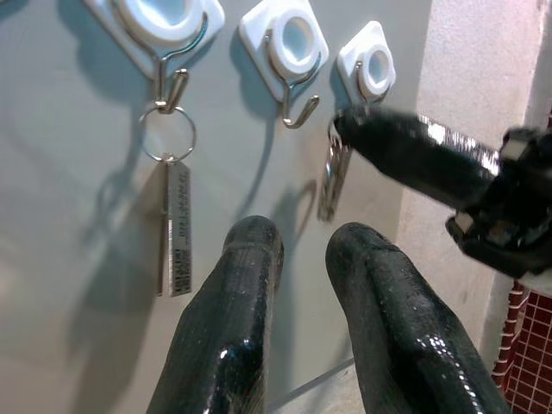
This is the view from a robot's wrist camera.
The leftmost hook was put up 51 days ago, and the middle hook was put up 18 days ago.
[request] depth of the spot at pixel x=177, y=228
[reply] Approx. 0.125 metres
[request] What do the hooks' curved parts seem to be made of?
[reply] They seem to be made of shiny metal.
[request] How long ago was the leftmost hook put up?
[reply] 51 days ago
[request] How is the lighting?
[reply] Bright, with distinct shadows and glossy highlights
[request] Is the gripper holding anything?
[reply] The two black fingers in front appear empty, while the black finger at the right is at or very near the rightmost hook and its hanging metal item.
